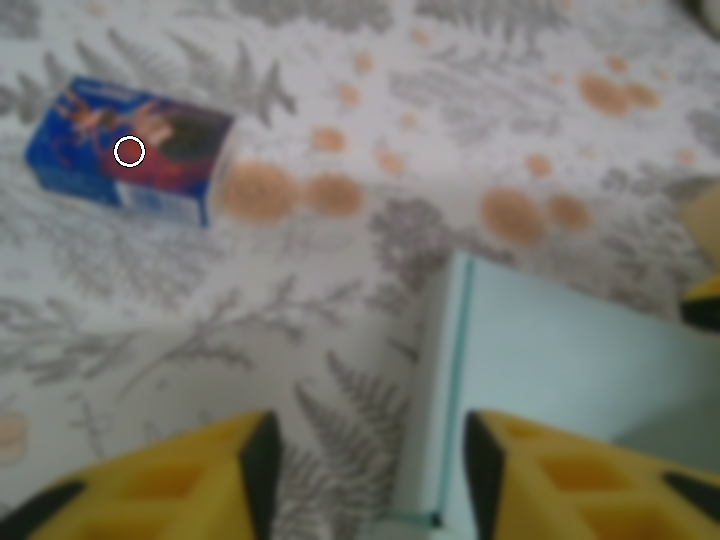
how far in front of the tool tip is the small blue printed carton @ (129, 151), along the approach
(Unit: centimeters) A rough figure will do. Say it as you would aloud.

twelve centimetres

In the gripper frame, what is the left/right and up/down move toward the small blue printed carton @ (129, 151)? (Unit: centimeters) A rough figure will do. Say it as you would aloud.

ten centimetres to the left, then four centimetres up

